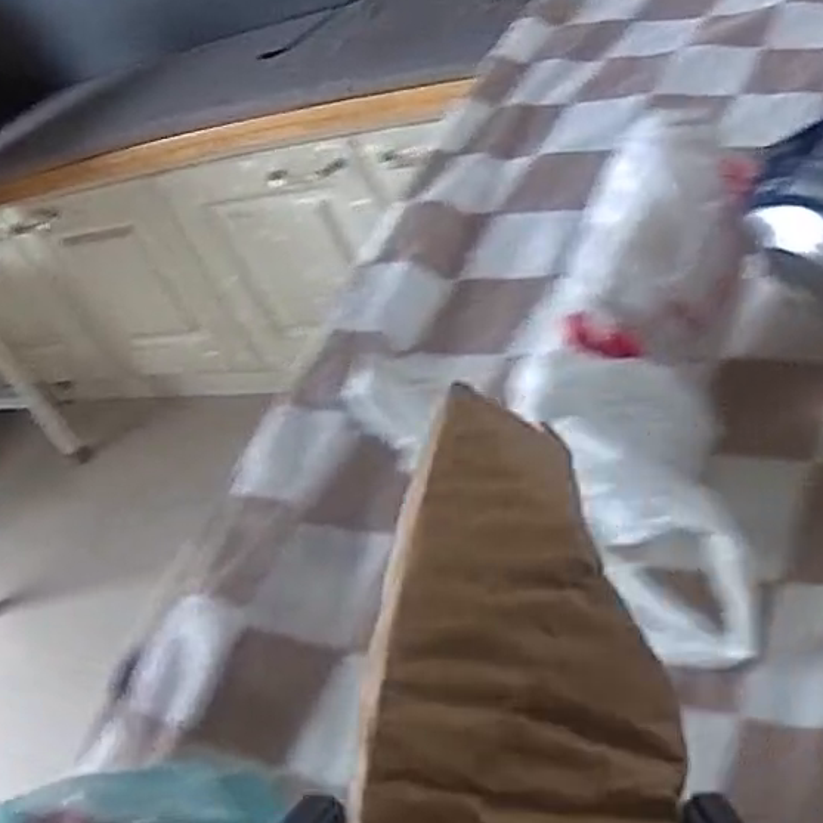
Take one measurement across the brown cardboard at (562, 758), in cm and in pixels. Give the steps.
Actual span ≈ 3.8 cm
Opposite edges: (357, 750), (686, 763)
Apparent span = √((686 − 357)² + (763 − 750)²) = 329 px
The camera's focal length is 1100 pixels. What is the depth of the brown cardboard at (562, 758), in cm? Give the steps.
Distance from the camera = focal length × actual span ÷ apparent span = 1100 × 3.8 ÷ 329 = 12.7 cm
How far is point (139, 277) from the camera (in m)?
1.50
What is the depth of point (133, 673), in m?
0.31
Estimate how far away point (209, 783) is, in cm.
22.6
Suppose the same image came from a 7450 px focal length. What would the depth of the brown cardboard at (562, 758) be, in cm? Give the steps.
Distance from the camera = focal length × actual span ÷ apparent span = 7450 × 3.8 ÷ 329 = 86.0 cm
